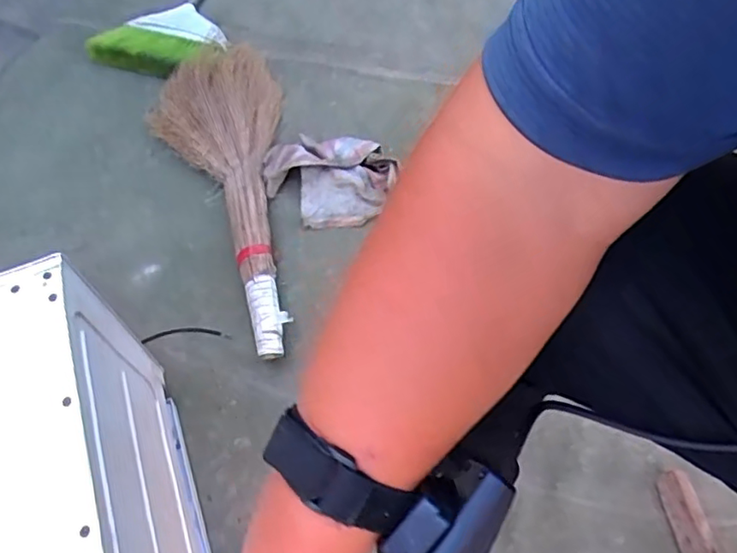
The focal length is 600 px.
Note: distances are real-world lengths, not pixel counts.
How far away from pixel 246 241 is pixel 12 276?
0.366 metres

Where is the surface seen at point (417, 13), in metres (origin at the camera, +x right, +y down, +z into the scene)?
(0.094, -0.506, 1.155)

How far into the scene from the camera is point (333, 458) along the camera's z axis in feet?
0.786

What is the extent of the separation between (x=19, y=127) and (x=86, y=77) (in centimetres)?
14.4

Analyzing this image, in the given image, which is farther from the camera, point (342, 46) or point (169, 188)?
point (342, 46)

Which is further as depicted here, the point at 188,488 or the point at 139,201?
the point at 139,201

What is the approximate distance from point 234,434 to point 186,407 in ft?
0.222

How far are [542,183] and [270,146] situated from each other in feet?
2.714

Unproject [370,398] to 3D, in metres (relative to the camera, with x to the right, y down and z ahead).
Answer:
(0.001, 0.048, 0.238)

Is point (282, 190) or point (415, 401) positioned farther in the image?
point (282, 190)

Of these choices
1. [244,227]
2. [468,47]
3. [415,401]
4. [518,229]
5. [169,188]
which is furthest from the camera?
[468,47]

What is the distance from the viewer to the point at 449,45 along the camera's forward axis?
1.090m

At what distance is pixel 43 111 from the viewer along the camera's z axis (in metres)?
1.048

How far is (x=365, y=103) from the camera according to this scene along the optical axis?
1.072 m

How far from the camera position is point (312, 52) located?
1117mm

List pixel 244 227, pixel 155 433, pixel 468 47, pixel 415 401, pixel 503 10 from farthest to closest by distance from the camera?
1. pixel 503 10
2. pixel 468 47
3. pixel 244 227
4. pixel 155 433
5. pixel 415 401

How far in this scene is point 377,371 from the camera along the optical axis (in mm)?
237

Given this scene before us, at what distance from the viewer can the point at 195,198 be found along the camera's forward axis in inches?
36.19

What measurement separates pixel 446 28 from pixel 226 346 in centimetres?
71.2

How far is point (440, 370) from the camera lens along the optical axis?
23.4 centimetres

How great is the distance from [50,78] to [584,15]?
1111mm

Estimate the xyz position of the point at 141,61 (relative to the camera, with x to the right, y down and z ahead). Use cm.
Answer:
(-40.5, -38.5, 107.5)

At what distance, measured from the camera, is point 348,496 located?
24.0 cm
